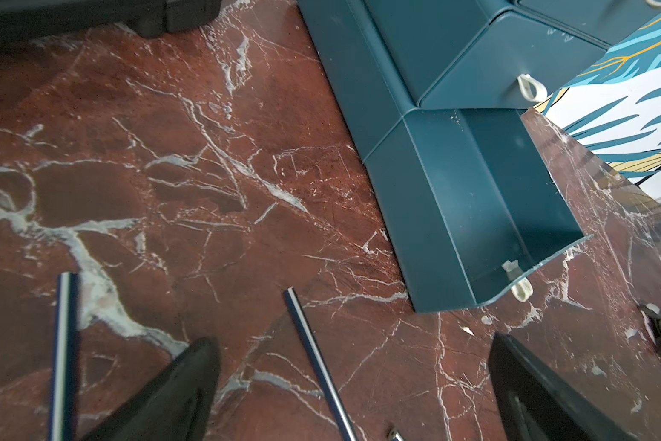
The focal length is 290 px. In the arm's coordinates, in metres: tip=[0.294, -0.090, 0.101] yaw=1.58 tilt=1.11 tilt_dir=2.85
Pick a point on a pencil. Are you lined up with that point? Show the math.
Pencil: pixel (317, 355)
Where the gripper would land if lowered vertically: (271, 359)
Offset right in the picture ≈ 0.025 m
Offset up in the picture ≈ 0.003 m
Picture right, in the arm's axes = (cos(yaw), sin(yaw)) = (cos(1.58), sin(1.58)) = (-0.009, 1.000)
Picture up, in the arm's axes = (-sin(yaw), cos(yaw)) = (-1.000, -0.009)
Move = offset right * picture right + offset up * picture up = 0.025 * (-0.009, 1.000) + 0.003 * (-1.000, -0.009) = (-0.003, 0.025) m
New position = tip + move = (0.294, -0.090) + (-0.003, 0.025) = (0.291, -0.065) m
Distance to move = sqrt((-0.003)^2 + 0.025^2) = 0.025 m
Lined up (within 0.02 m)? 0.025 >= 0.02, so no
